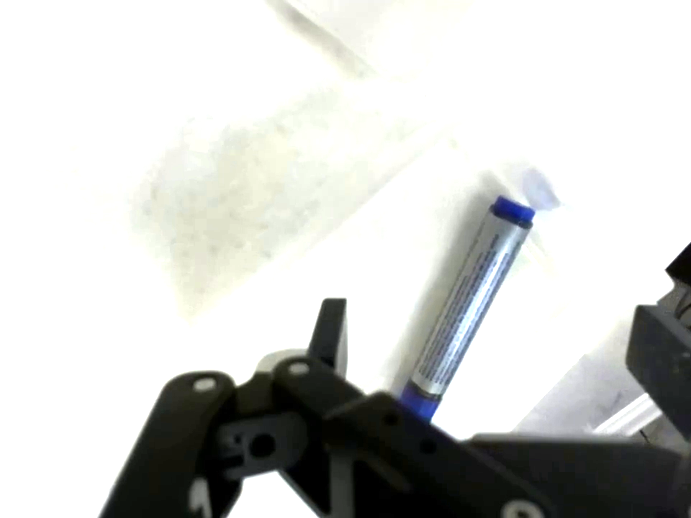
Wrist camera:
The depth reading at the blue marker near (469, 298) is 8.8 inches.
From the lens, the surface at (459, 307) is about 8.9 inches away.
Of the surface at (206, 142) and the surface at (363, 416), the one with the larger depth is the surface at (206, 142).
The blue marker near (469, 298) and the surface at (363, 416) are 5.5 inches apart.
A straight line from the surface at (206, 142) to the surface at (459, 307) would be 5.0 inches long.
